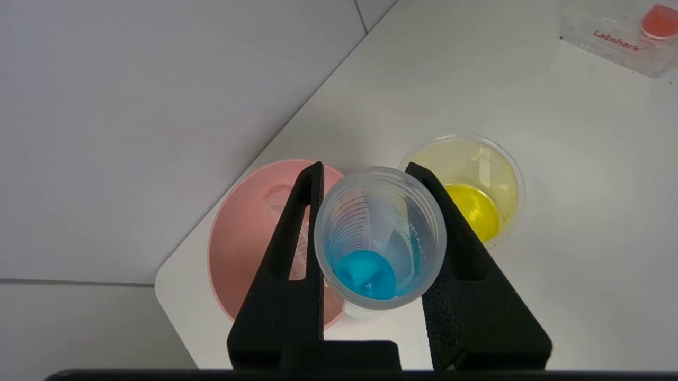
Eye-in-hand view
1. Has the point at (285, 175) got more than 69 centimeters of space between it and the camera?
Nope
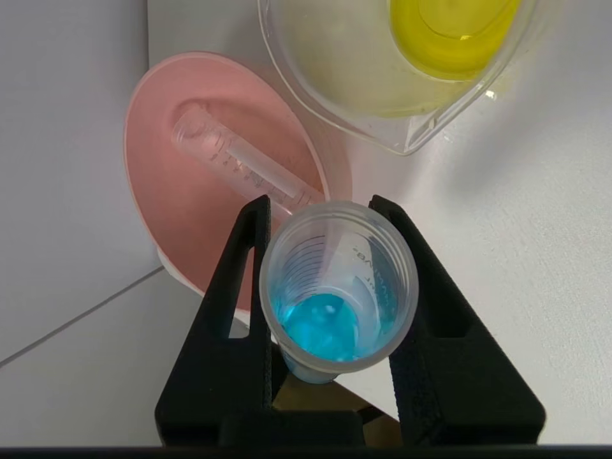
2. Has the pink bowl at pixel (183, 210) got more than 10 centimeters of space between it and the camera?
Yep
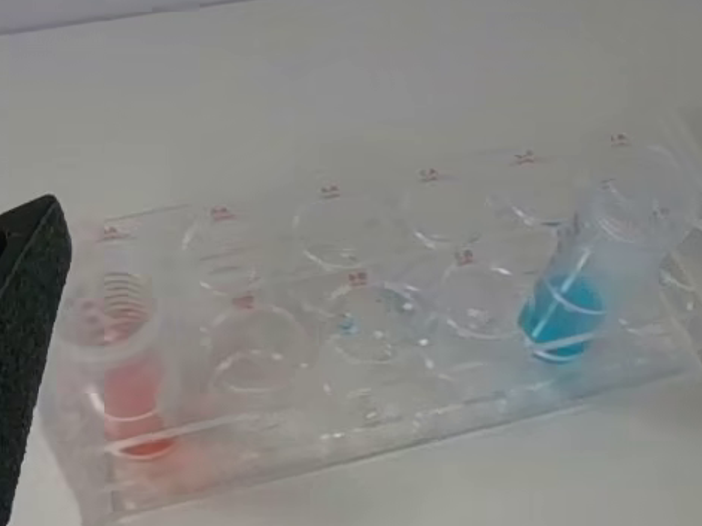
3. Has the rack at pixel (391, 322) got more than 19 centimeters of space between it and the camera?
Yep
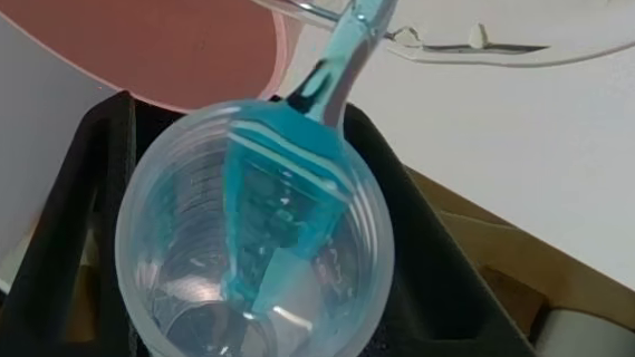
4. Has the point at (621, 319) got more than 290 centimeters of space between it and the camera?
Nope
